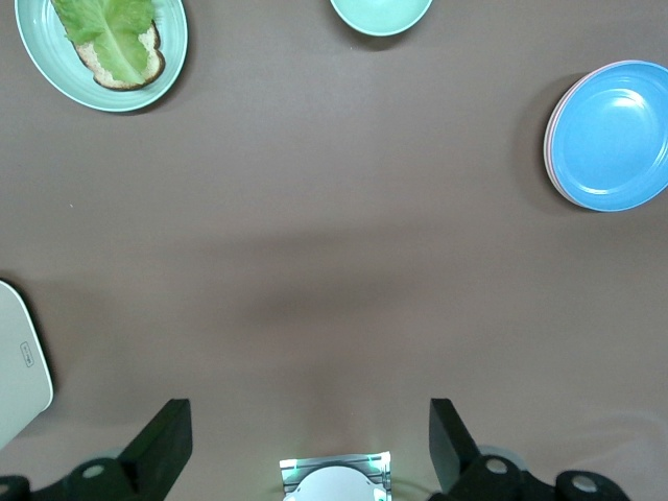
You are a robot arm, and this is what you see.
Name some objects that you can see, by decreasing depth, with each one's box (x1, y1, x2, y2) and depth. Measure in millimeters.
1. white plastic device: [0, 281, 53, 449]; 581 mm
2. blue plate: [546, 61, 668, 212]; 577 mm
3. bread slice: [73, 22, 165, 91]; 506 mm
4. mint green plate: [15, 0, 188, 112]; 500 mm
5. green lettuce leaf: [52, 0, 154, 84]; 484 mm

